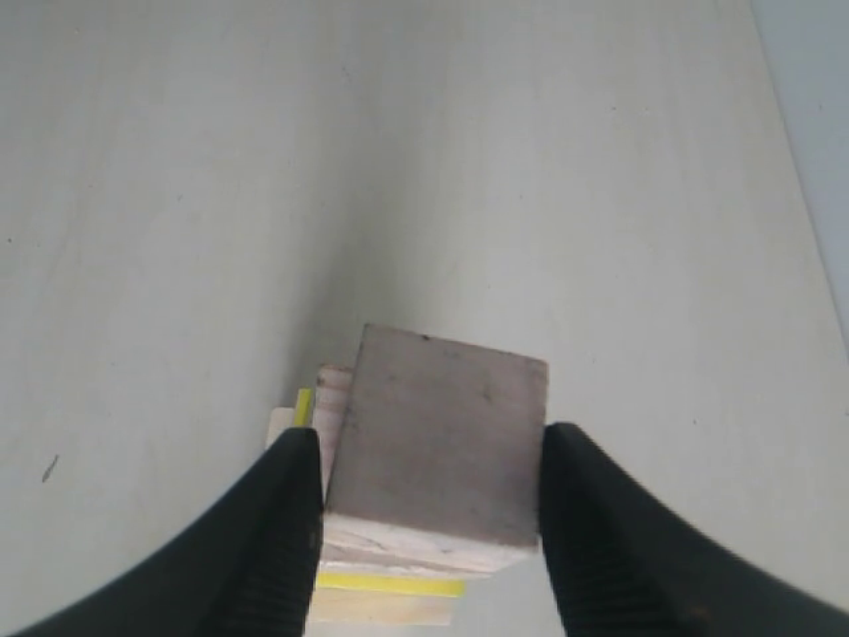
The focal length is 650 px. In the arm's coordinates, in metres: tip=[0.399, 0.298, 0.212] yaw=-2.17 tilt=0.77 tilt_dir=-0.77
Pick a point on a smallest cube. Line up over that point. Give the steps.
Smallest cube: at (438, 425)
Spot straight below the gripper: (431, 475)
Offset right in the picture ≈ 0.000 m
Offset up in the picture ≈ 0.009 m
Picture right, in the arm's axes = (cos(yaw), sin(yaw)) = (cos(-2.17), sin(-2.17)) = (-0.564, -0.826)
Picture up, in the arm's axes = (-sin(yaw), cos(yaw)) = (0.826, -0.564)
Move = offset right × picture right + offset up × picture up = 0.000 × (-0.564, -0.826) + 0.009 × (0.826, -0.564) = (0.007, -0.005) m
New position = tip + move = (0.399, 0.298) + (0.007, -0.005) = (0.406, 0.293) m
Distance to move = √(0.007² + (-0.005)²) = 0.009 m
Lined up before the move (within 0.02 m)? 0.009 < 0.02, so yes
